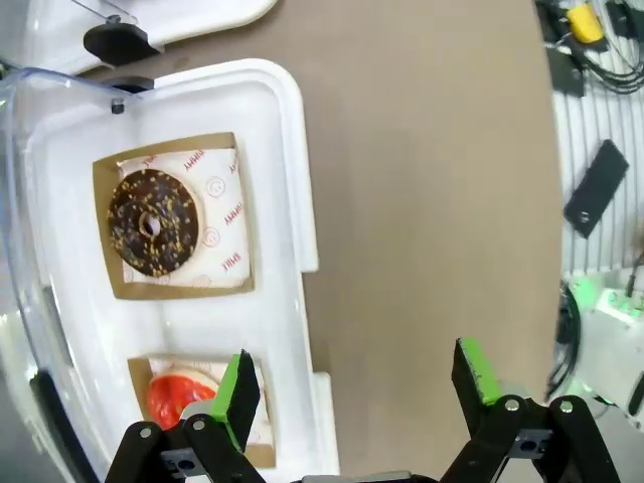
* **the spot at [370, 229] depth from viewpoint:** 316 mm
* **viewer distance to the spot at [494, 306]:** 324 mm
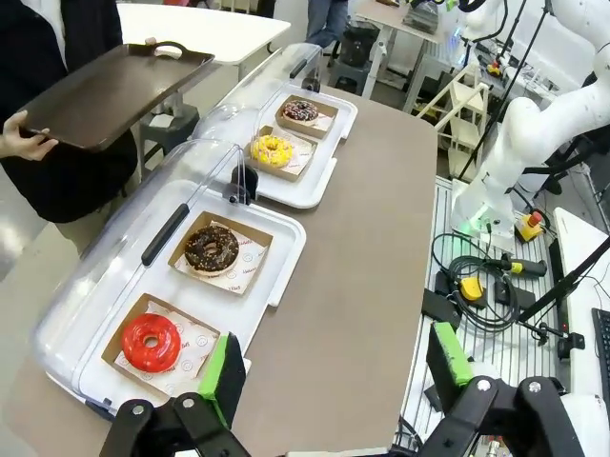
* **the spot at [26, 211] depth from viewpoint:** 1541 mm
* **viewer distance to the spot at [342, 76]:** 2312 mm
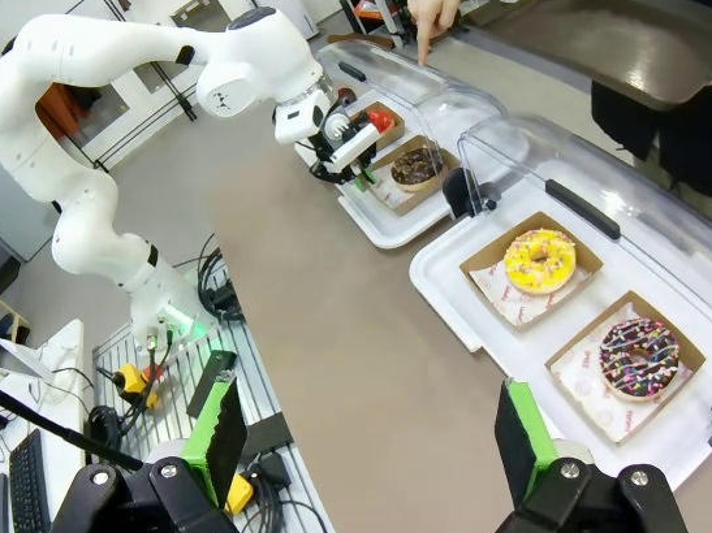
* **the spot at [378, 424] depth from viewpoint:** 567 mm
* **viewer distance to the spot at [487, 99]:** 650 mm
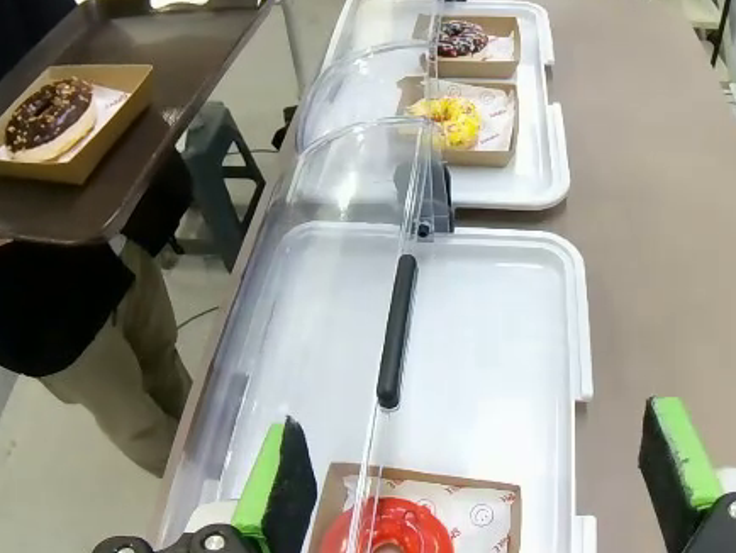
* **the spot at [538, 167] depth from viewpoint:** 661 mm
* **viewer distance to the spot at [326, 185]:** 452 mm
